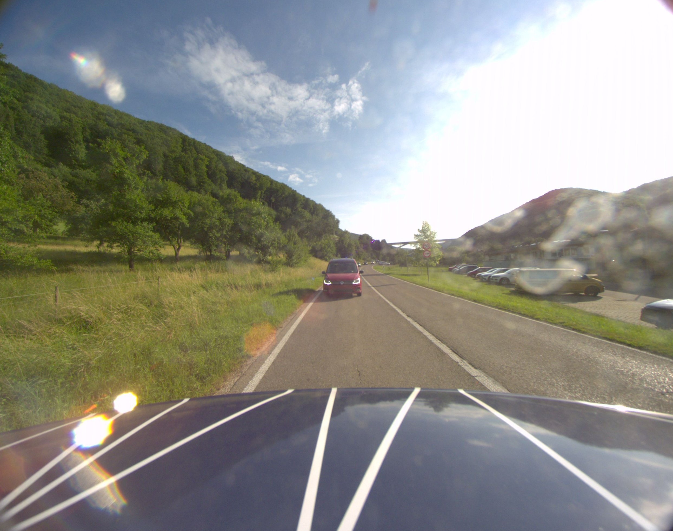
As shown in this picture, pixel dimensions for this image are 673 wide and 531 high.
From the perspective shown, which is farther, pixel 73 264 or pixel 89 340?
pixel 73 264

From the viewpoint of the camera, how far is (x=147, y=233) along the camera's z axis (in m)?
16.5

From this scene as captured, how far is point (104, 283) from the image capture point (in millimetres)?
12275

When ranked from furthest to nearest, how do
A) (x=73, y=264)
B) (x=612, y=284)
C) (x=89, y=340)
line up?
(x=612, y=284) > (x=73, y=264) > (x=89, y=340)

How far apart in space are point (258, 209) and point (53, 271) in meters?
16.0

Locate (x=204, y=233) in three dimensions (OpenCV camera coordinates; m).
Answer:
(-12.14, -2.92, 22.54)

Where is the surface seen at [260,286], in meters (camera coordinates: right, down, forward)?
(-4.49, 1.25, 14.54)

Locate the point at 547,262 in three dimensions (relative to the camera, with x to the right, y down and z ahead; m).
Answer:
(39.35, -0.56, 46.27)

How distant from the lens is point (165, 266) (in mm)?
18621

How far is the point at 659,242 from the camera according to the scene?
2244 cm

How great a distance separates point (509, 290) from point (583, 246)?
38430 mm

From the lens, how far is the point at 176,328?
6341 mm

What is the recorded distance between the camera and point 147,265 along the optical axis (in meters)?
19.1

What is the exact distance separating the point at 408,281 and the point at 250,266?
16.6 meters

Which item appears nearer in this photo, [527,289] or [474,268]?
[527,289]

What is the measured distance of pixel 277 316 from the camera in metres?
7.11

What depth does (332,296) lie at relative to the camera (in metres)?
12.4

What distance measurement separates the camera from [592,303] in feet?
49.5

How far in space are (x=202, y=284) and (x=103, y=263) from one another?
13.0 m

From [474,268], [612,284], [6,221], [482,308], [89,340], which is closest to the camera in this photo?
[89,340]

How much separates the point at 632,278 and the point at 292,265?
114 ft

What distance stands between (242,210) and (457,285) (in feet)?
74.9

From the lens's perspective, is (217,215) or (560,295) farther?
(217,215)
